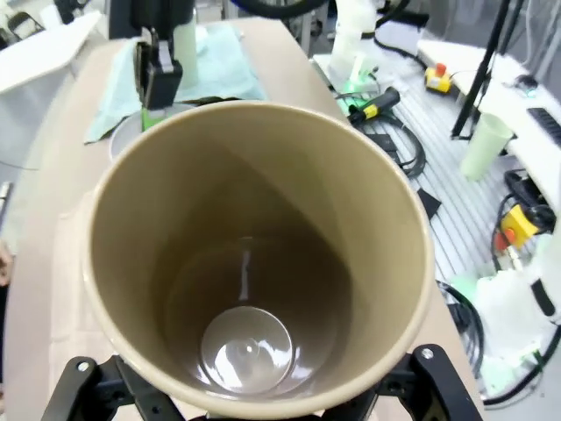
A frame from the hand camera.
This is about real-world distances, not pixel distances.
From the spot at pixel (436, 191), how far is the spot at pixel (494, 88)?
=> approximately 23.7 inches
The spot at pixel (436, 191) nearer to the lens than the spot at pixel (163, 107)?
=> no
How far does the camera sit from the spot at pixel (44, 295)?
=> approximately 13.7 inches
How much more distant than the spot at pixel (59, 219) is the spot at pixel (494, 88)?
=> approximately 17.4 inches
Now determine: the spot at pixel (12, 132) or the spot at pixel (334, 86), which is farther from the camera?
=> the spot at pixel (12, 132)
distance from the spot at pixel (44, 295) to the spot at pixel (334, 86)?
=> approximately 34.4 inches
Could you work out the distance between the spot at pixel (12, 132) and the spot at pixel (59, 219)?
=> approximately 75.0 inches
